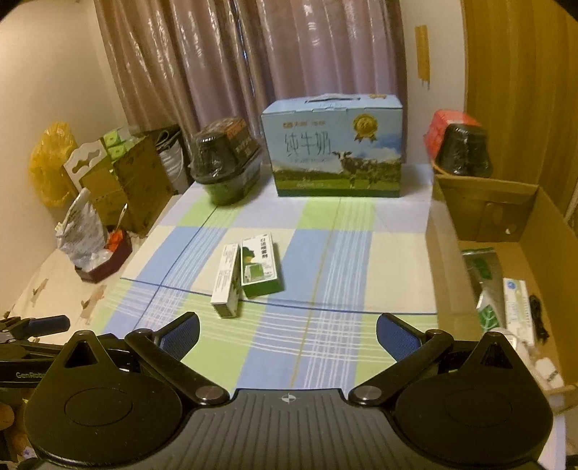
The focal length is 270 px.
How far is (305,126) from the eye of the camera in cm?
48.5

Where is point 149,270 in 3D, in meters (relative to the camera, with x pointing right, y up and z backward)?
(-0.287, -0.042, -0.511)

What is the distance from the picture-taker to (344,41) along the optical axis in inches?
41.49

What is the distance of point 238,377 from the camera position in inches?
12.82

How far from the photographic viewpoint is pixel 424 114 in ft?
2.93

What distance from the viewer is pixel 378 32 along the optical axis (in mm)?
952

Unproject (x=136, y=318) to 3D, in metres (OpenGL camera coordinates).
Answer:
(-0.274, -0.123, -0.423)

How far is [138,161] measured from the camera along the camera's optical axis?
114.9cm

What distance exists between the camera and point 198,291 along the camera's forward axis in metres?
0.45

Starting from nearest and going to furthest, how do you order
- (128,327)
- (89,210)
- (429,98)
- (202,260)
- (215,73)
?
(128,327) < (202,260) < (429,98) < (89,210) < (215,73)

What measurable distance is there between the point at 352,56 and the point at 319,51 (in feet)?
0.58

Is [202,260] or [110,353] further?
[202,260]

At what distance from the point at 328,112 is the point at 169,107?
4.890 feet

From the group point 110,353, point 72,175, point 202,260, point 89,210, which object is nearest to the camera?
point 110,353

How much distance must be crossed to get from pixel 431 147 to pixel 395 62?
96.4 cm

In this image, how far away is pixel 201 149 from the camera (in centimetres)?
52.5

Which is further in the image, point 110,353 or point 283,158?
point 283,158

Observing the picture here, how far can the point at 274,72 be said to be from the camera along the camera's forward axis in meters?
1.22

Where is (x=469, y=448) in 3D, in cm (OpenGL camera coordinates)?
(3.5, -3.9, -3.3)

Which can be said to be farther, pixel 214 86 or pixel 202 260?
pixel 214 86

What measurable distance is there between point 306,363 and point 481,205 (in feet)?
1.22

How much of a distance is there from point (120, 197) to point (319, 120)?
102.7cm

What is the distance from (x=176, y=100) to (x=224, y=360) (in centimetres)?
160.7
